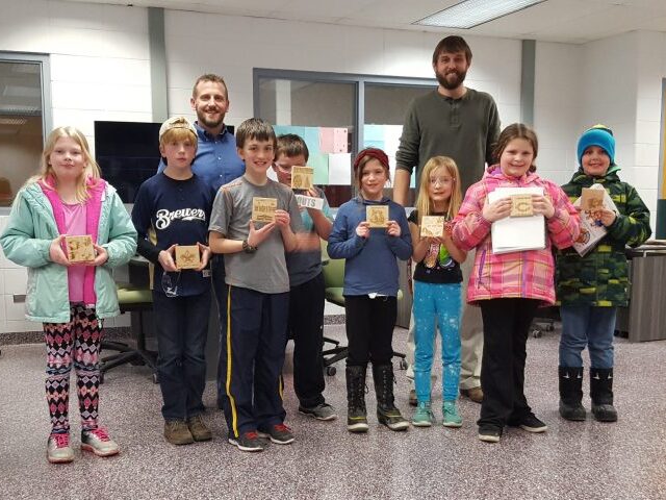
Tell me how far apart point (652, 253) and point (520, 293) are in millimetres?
3032

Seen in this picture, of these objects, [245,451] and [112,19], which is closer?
[245,451]

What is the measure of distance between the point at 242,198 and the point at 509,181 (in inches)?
44.2

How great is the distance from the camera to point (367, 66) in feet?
18.9

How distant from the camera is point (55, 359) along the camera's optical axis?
238 cm

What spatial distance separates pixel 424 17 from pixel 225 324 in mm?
3907

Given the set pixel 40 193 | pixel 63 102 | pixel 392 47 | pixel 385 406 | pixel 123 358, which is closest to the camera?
pixel 40 193

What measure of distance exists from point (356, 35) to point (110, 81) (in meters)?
2.24

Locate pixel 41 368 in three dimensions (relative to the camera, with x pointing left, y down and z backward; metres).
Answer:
(1.92, 0.78, -4.02)

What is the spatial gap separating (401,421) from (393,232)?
0.85 m

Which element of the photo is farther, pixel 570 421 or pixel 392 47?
pixel 392 47

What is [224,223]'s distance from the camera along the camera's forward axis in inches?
96.2

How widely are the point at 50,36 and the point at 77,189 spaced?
10.1ft

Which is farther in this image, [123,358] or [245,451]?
[123,358]

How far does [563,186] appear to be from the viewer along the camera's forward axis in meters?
2.95

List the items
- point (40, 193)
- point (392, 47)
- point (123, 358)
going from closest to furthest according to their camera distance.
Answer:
point (40, 193)
point (123, 358)
point (392, 47)

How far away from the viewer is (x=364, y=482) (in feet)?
7.35

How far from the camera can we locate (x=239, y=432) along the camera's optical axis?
8.38 ft

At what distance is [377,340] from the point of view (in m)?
2.70

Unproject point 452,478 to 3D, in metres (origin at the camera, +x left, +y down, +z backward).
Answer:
(-0.44, 0.85, -2.28)

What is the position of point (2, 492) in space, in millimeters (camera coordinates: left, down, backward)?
(1187, 870, -2193)

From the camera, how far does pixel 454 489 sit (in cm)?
219

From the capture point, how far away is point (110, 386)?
3.58 meters
